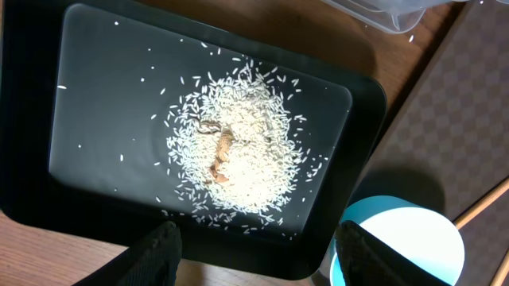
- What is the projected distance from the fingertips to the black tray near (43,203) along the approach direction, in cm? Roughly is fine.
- 11 cm
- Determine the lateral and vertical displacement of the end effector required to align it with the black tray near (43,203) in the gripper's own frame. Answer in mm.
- Left 188 mm, down 75 mm
